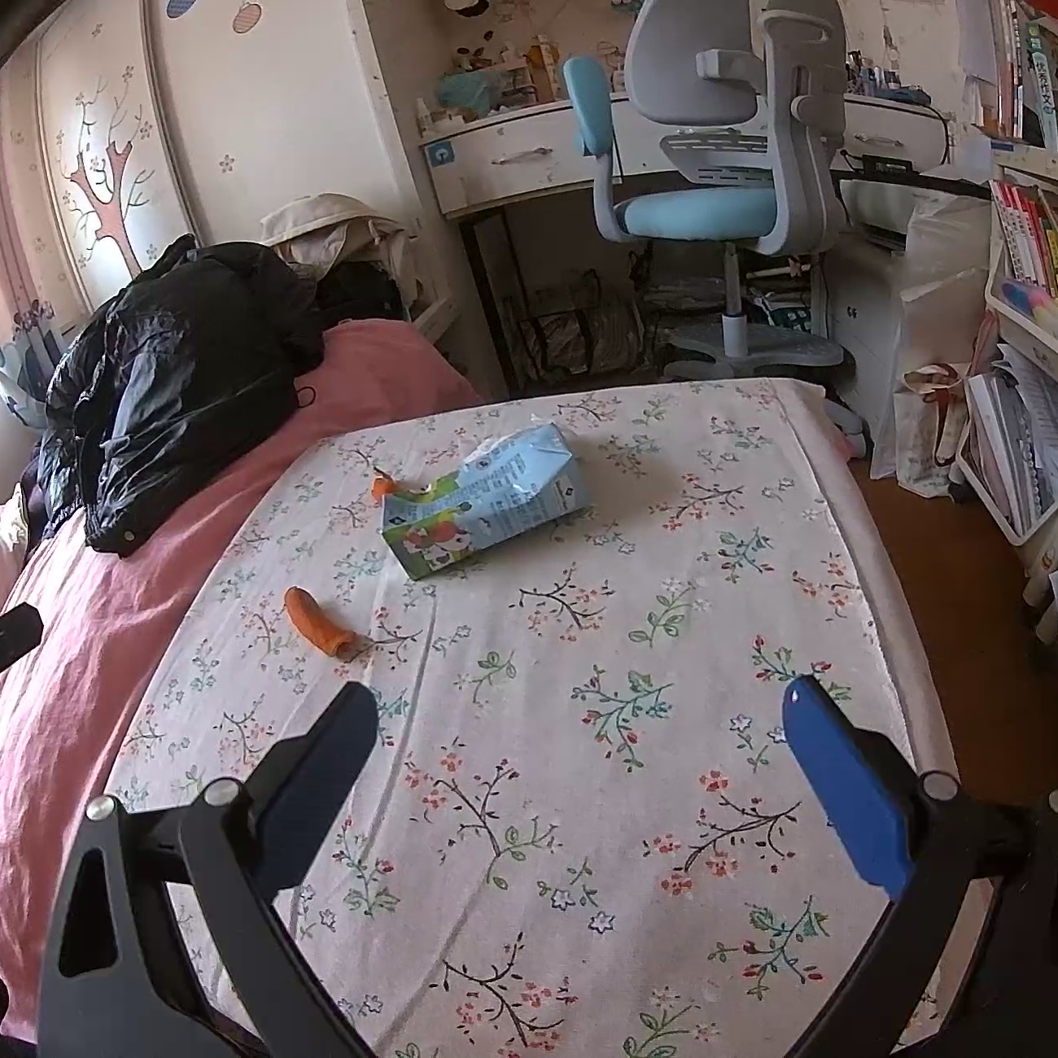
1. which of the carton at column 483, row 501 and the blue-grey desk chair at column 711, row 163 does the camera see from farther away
the blue-grey desk chair
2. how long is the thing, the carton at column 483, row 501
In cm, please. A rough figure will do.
12 cm
